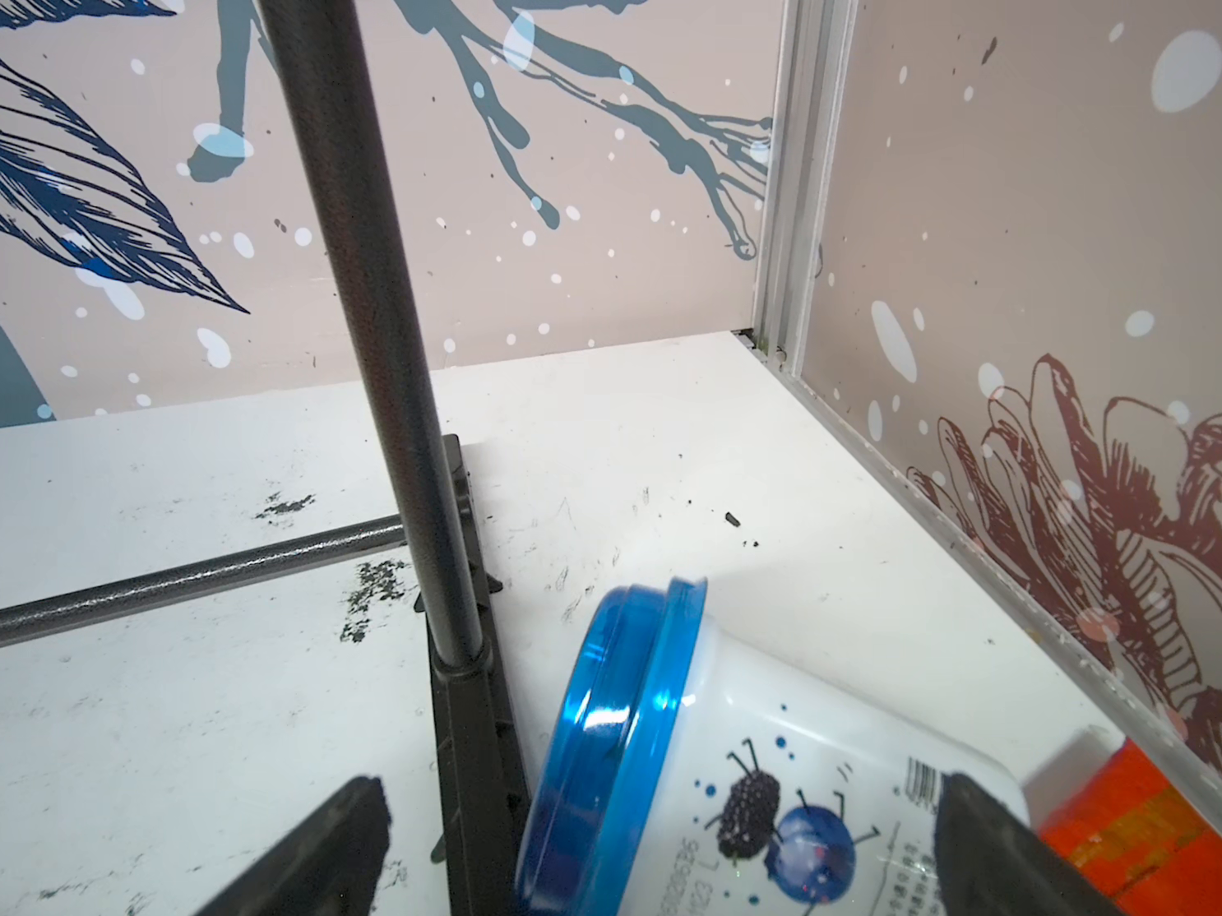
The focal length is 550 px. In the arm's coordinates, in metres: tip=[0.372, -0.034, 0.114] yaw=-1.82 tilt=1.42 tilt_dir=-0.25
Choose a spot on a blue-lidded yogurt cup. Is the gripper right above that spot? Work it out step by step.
Blue-lidded yogurt cup: at (770, 795)
Going straight down, the gripper lands at: (660, 912)
Error right in the picture ≈ 0.025 m
Error up in the picture ≈ 0.017 m
Picture right, in the arm's axes = (cos(yaw), sin(yaw)) = (cos(-1.82), sin(-1.82)) = (-0.247, -0.969)
Picture up, in the arm's axes = (-sin(yaw), cos(yaw)) = (0.969, -0.247)
Move = error right × picture right + error up × picture up = 0.025 × (-0.247, -0.969) + 0.017 × (0.969, -0.247) = (0.010, -0.028) m
Target = tip + move = (0.372, -0.034) + (0.010, -0.028) = (0.382, -0.062) m
Distance to move = √(0.010² + (-0.028)²) = 0.030 m
Lined up (within 0.02 m)? 0.030 ≥ 0.02, so no
